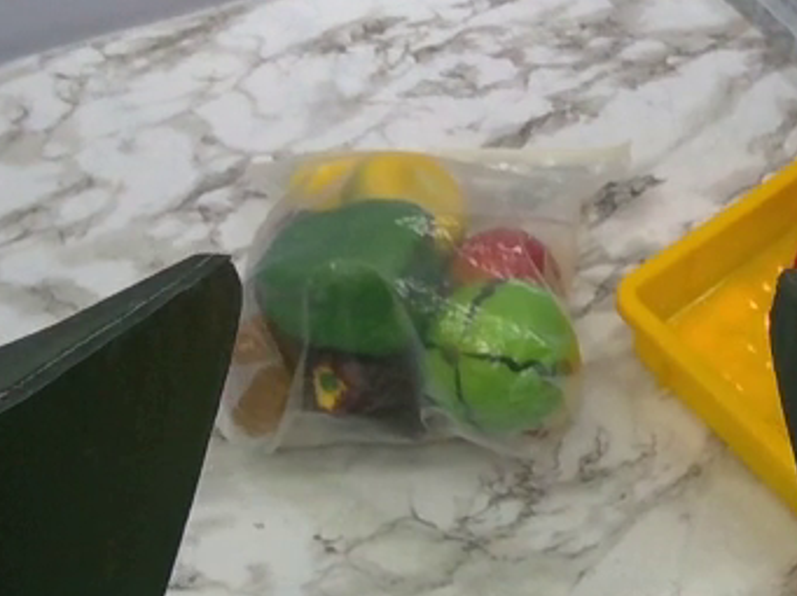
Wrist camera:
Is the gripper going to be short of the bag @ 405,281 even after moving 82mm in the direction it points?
Yes.
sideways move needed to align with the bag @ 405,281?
For the bag @ 405,281: 57mm to the left.
